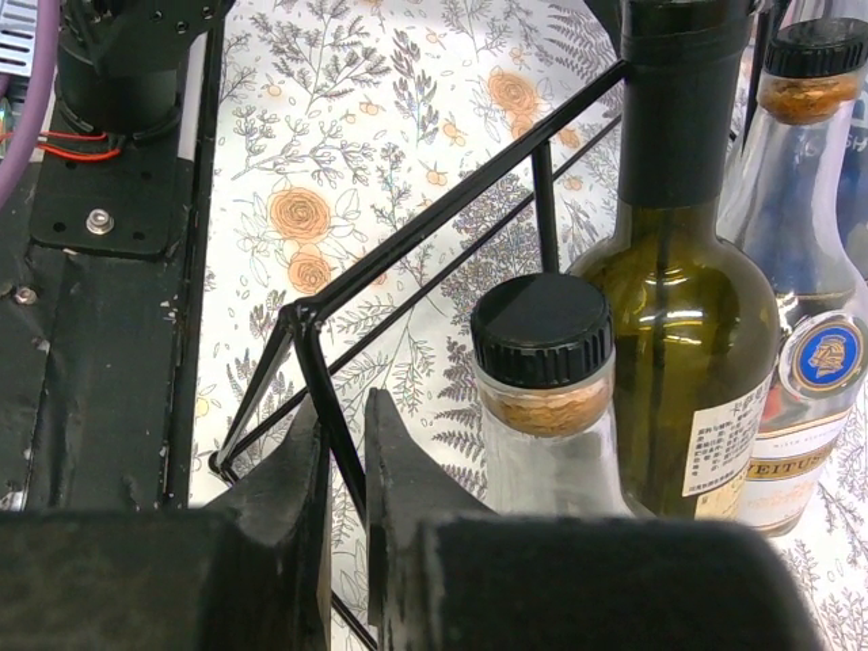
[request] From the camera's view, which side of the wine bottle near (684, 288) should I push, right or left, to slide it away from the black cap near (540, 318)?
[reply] Left
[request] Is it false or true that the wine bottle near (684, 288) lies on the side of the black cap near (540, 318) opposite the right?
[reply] False
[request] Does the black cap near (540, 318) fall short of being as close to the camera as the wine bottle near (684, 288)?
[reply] No
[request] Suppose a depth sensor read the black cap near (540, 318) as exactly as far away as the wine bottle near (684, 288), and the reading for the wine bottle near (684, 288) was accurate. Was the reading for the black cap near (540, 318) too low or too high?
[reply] Too high
